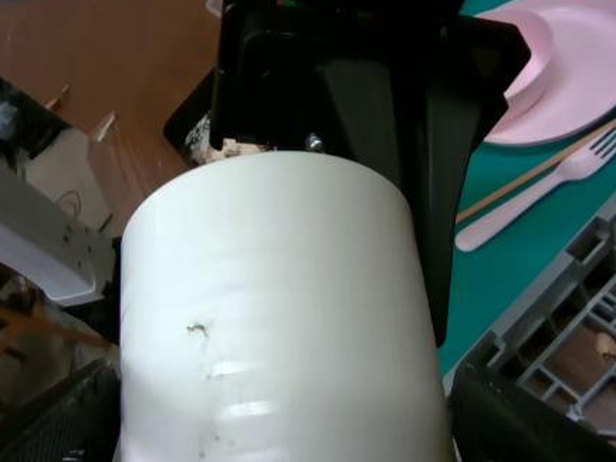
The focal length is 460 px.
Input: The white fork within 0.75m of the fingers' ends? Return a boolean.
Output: true
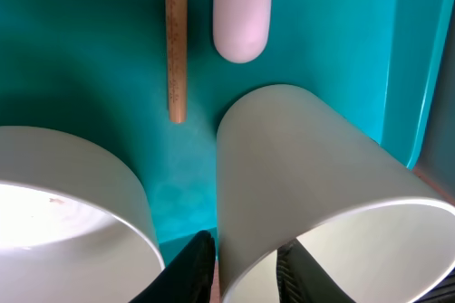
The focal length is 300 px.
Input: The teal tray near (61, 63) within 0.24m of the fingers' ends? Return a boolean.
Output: true
